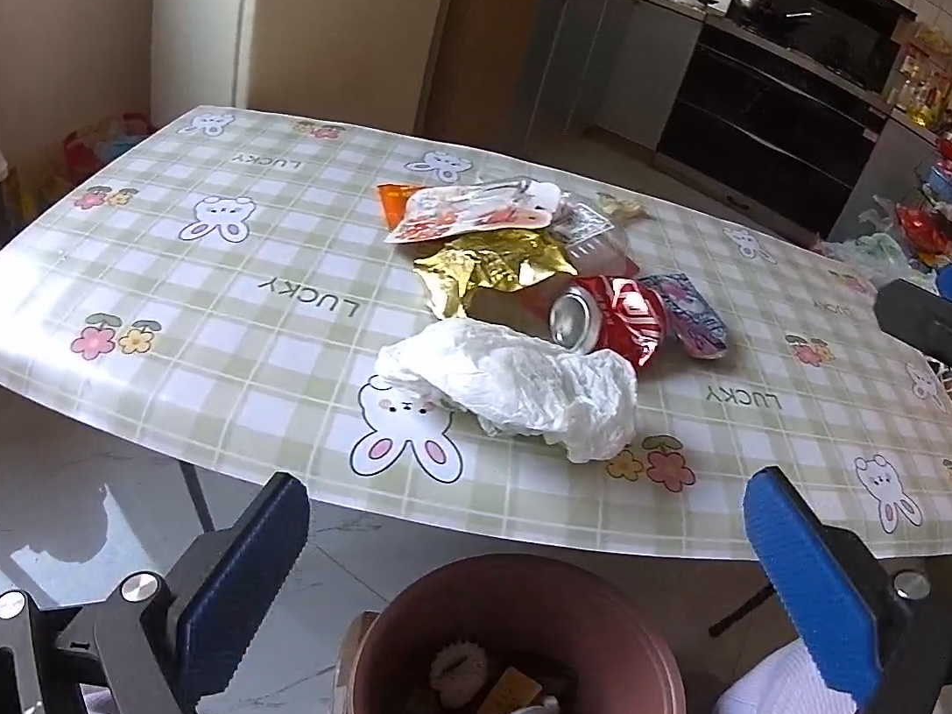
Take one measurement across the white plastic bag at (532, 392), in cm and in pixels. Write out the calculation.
True size ≈ 18.1 cm
Edges: (377, 357), (635, 416)
Size in pixels = √((635 − 377)² + (416 − 357)²) = 265 px
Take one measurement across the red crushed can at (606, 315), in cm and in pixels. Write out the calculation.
True size ≈ 10.3 cm
Edges: (554, 302), (664, 331)
Size in pixels = √((664 − 554)² + (331 − 302)²) = 114 px
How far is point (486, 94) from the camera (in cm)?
131.2
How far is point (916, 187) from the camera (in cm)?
181.8
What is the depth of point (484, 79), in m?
1.265
